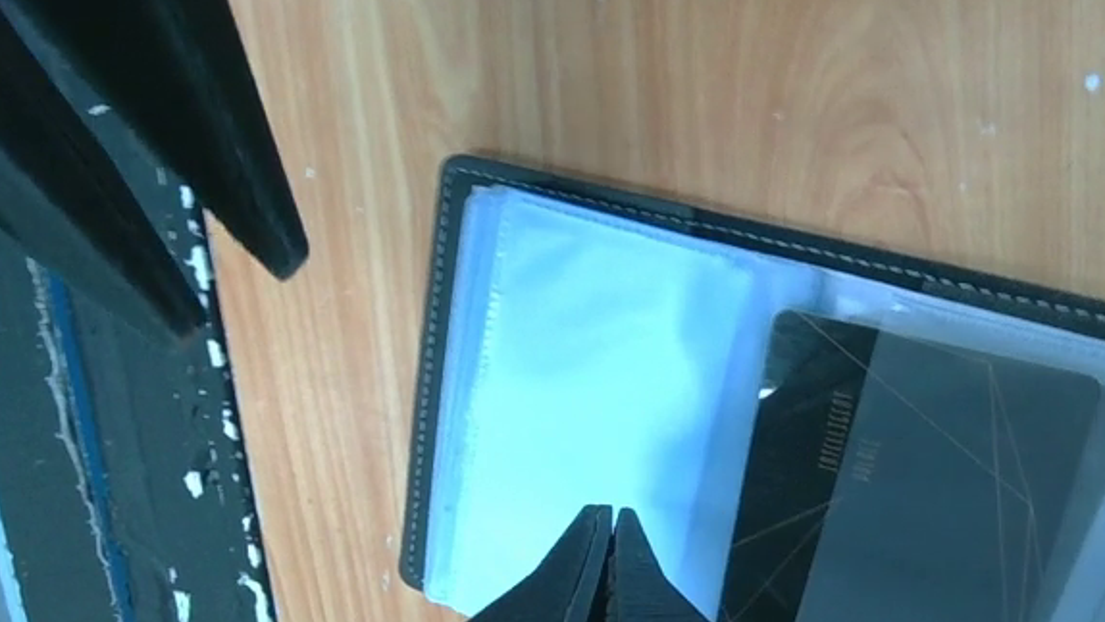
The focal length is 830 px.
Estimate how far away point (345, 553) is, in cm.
21.9
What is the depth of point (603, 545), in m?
0.12
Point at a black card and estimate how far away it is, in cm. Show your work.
Location: (917, 440)
Opposite edges: (743, 480), (1052, 542)
Size in the image = sqrt((1052 - 743)^2 + (542 - 480)^2) = 315 px
Actual size: about 5.4 cm
Distance from the camera = focal length * actual size / size in the image = 830 * 5.4 / 315 = 14.2 cm
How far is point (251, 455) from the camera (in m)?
0.23
